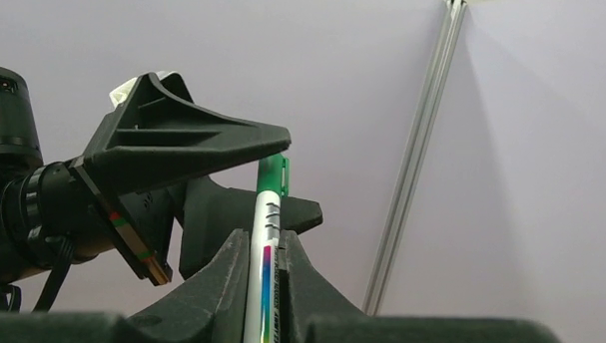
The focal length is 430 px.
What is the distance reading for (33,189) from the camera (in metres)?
0.218

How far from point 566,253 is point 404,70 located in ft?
1.437

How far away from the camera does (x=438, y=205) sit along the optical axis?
0.867 m

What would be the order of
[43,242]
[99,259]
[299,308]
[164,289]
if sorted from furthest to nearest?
[164,289] → [99,259] → [43,242] → [299,308]

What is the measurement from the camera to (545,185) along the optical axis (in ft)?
2.327

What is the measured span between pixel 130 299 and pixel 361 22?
24.59 inches

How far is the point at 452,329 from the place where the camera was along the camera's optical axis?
0.034 metres

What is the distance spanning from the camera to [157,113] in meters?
0.223

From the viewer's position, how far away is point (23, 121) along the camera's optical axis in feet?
0.815

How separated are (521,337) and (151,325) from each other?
53 mm

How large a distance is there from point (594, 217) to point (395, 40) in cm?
45.8

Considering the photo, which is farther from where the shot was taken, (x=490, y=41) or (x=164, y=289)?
(x=490, y=41)

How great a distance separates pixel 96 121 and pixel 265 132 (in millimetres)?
487

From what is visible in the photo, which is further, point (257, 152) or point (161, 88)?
point (161, 88)

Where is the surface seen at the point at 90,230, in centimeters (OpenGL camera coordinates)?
(-11.0, -3.1, -21.6)

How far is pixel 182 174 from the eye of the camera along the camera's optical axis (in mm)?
181

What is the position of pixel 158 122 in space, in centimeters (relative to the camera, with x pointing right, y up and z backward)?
(-7.6, 2.6, -22.2)

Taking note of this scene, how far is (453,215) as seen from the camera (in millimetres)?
837

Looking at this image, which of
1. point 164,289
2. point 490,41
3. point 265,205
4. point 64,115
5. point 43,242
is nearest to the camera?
point 265,205

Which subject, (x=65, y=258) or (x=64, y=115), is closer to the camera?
(x=65, y=258)

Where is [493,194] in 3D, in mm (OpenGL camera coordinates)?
(338, -42, -776)

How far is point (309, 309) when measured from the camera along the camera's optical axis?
0.080m

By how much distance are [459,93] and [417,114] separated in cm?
9.1
